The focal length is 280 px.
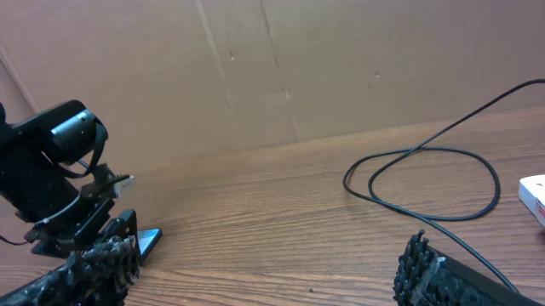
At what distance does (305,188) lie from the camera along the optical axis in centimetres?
47.0

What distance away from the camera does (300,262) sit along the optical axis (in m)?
0.330

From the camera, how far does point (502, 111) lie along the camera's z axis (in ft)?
1.633

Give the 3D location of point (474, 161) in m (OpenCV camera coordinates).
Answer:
(0.300, 0.014, 0.401)

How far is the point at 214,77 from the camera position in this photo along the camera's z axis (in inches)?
25.69

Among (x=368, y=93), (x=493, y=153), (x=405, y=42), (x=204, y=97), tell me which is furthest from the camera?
(x=204, y=97)

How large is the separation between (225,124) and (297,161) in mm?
235

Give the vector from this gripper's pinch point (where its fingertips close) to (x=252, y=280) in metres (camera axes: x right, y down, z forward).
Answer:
(-0.021, 0.118, 0.231)

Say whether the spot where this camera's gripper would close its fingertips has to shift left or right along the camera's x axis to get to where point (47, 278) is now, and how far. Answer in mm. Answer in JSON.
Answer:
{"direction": "left", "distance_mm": 52}

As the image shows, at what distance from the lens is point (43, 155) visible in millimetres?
325

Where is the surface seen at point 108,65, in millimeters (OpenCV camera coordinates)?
(-429, -229, 729)

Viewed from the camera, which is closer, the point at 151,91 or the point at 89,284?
the point at 89,284

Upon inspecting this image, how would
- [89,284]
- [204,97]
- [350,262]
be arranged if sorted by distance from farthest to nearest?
[204,97]
[350,262]
[89,284]

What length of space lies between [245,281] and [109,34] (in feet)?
2.249

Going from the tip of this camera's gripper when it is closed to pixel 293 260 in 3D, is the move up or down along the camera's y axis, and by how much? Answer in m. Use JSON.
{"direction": "down", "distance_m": 0.098}

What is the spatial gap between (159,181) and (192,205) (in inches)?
7.95

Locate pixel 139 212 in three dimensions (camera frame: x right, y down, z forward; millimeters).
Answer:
(-269, 126, 566)

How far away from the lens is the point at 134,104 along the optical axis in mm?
758

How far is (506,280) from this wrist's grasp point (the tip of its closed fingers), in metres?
0.264

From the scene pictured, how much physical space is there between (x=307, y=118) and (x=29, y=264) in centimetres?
61.6

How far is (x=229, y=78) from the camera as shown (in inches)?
25.25

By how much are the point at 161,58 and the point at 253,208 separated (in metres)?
0.453

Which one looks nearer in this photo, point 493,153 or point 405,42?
point 493,153

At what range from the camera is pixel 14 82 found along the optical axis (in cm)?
86.6

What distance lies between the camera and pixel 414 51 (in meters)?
0.507

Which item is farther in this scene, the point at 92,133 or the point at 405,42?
the point at 405,42

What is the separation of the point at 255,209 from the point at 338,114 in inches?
11.28
